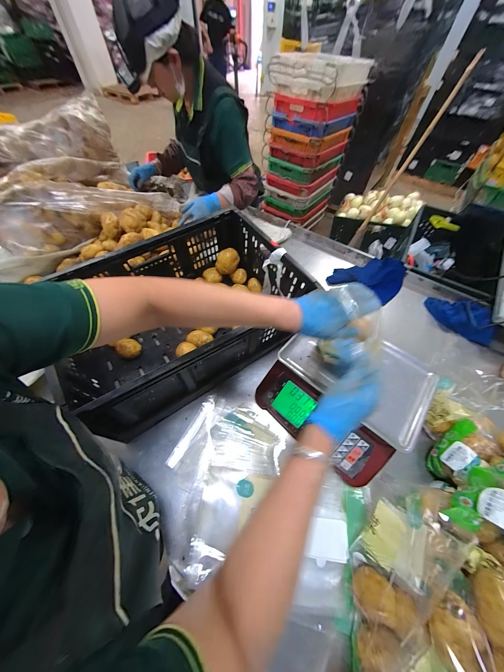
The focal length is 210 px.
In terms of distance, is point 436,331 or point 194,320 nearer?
point 194,320

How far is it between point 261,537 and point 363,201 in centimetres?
195.2

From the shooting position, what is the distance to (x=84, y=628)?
0.163 m

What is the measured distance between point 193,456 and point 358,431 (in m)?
0.386

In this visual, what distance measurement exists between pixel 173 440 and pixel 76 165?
118.0 centimetres

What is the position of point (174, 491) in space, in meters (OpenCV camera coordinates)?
(-0.173, 0.349, 0.480)

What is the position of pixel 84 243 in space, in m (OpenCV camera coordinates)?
(-0.627, -0.348, 0.800)

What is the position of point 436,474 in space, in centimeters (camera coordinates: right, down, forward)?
(42.7, 32.0, 49.4)

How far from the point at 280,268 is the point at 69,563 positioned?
62.0cm

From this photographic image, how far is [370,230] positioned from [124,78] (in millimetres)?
1484

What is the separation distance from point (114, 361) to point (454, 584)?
0.859 meters

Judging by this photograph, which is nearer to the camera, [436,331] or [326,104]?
[436,331]

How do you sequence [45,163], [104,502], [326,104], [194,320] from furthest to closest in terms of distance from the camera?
1. [326,104]
2. [45,163]
3. [194,320]
4. [104,502]

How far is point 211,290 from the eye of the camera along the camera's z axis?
32.8 cm

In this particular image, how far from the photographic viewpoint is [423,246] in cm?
111.8

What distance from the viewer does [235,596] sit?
21.5cm

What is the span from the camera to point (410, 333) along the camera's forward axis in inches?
31.88

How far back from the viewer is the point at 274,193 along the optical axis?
167.0cm

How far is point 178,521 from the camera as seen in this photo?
0.453 m

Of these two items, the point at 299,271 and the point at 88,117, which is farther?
the point at 88,117

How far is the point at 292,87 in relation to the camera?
4.098ft

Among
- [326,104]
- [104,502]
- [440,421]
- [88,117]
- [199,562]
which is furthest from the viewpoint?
[326,104]

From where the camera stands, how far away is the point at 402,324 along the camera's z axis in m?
0.830
